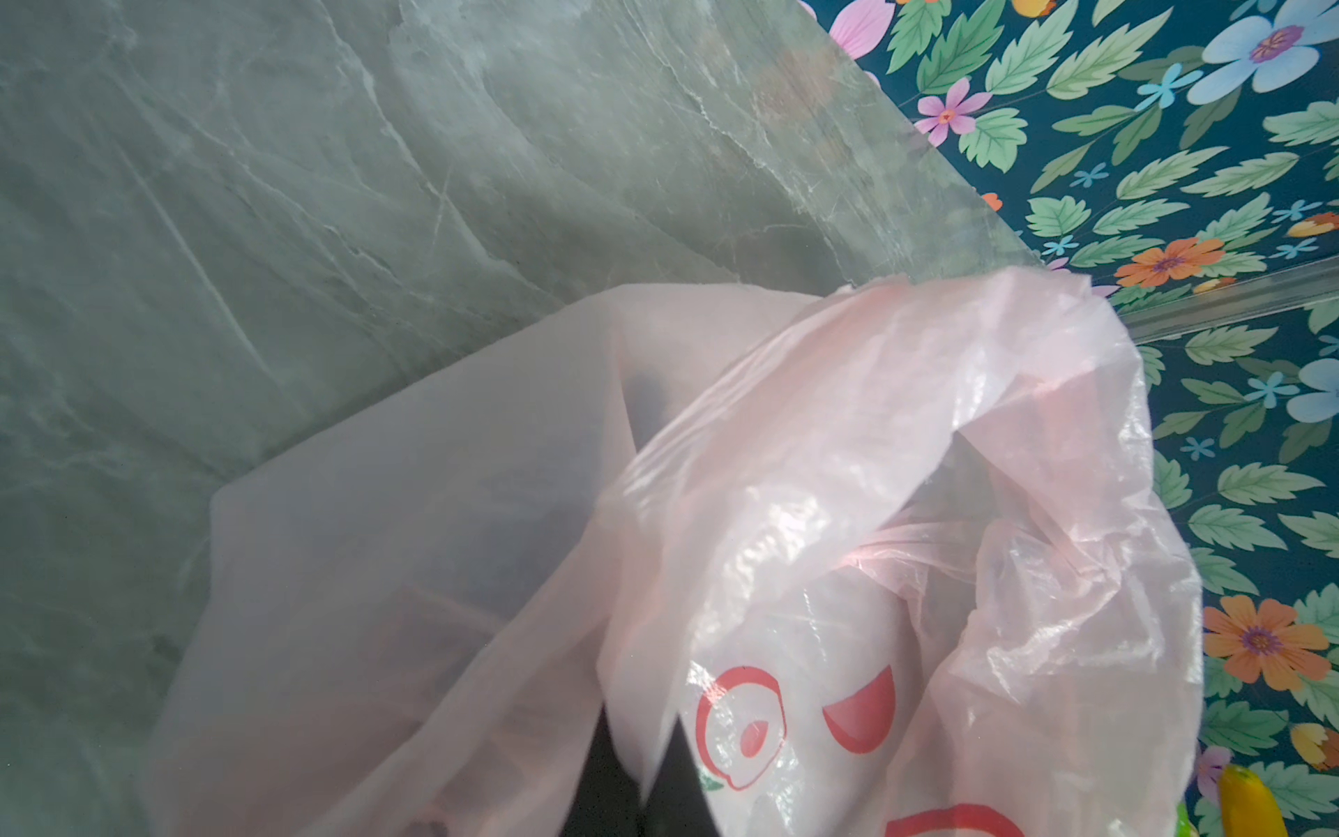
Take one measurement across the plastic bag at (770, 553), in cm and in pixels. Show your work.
Actual size: about 33.2 cm
Endpoints: (213, 553), (1186, 553)
Size in the image = 1186 - 213 = 973 px
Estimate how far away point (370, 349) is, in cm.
14.7
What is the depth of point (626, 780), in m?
0.066
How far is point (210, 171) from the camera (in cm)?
13.3
